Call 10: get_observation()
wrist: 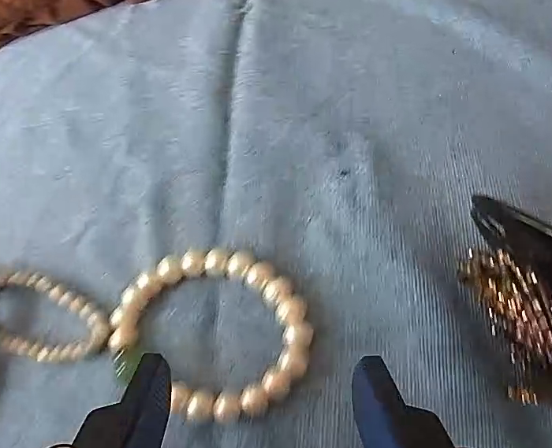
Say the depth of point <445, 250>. about 16.4 cm
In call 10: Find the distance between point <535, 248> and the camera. about 11.9 cm
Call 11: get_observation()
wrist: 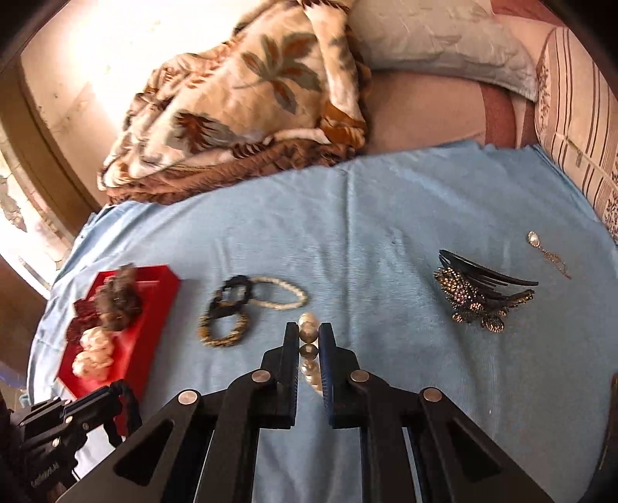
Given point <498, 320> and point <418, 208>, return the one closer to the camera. point <498, 320>
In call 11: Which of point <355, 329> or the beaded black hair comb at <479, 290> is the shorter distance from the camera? the beaded black hair comb at <479, 290>
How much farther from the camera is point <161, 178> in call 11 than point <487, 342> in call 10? 31.0 cm
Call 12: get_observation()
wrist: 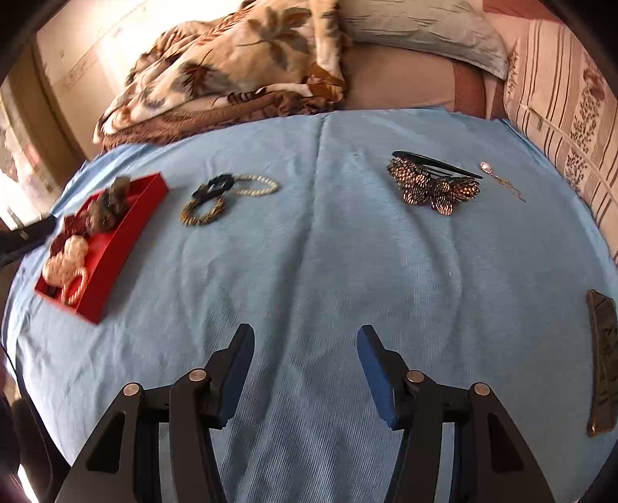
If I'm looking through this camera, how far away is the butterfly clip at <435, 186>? about 18.6 cm
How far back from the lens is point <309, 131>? about 34.3 cm
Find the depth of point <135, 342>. about 17.2 cm
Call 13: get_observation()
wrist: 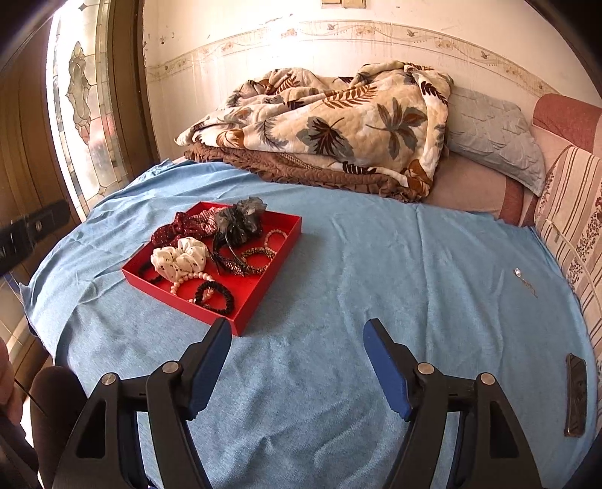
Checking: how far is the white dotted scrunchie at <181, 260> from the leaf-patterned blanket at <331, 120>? about 45.5 cm
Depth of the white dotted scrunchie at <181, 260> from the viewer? about 32.0 cm
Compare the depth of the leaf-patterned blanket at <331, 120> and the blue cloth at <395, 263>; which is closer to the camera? the blue cloth
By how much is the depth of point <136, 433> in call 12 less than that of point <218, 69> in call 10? 20.3 cm
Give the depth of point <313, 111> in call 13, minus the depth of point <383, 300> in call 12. 34.6 cm
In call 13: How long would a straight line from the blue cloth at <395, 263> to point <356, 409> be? about 24.4 cm
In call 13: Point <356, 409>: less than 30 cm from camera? yes
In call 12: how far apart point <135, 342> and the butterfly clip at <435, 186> about 31.3 cm
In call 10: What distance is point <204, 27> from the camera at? about 28.0 cm
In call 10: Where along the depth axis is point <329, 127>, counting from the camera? about 20.9 cm
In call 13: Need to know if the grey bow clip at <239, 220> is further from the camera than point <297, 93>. no
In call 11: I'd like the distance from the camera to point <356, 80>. about 26.2 cm
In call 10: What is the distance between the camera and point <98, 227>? about 20.1 cm
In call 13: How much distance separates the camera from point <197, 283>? about 32.4 cm
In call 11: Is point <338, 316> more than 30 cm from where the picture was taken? no
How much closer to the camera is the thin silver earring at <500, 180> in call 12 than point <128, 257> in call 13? 15.0 cm
